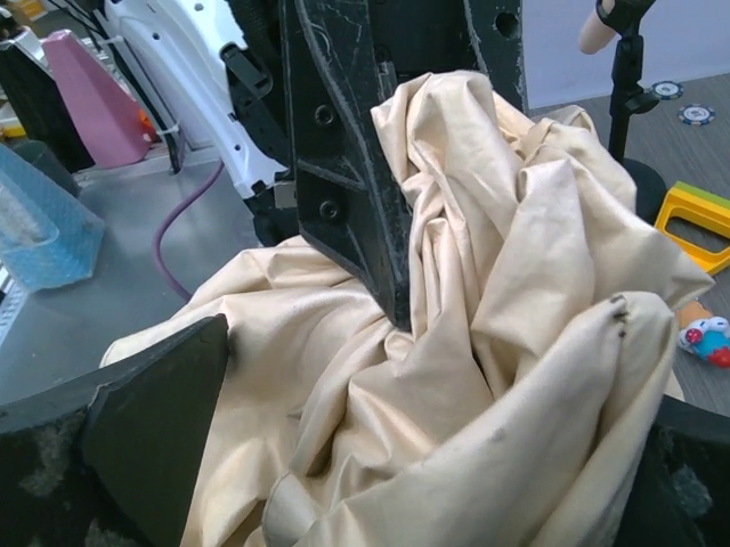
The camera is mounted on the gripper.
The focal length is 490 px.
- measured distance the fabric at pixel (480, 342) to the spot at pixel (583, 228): 2.5 centimetres.
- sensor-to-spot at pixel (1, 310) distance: 67.5 centimetres.
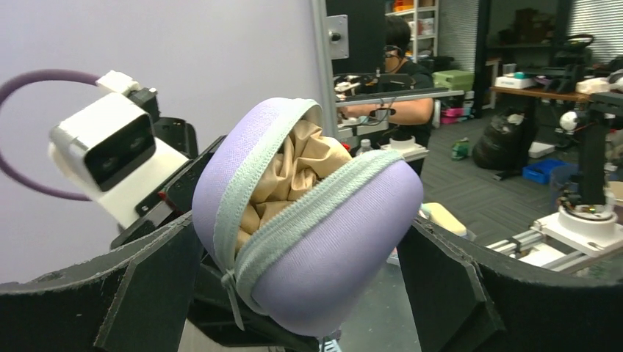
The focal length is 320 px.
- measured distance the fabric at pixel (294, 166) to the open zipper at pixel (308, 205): 1.9 centimetres.
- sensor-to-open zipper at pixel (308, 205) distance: 9.1 centimetres.
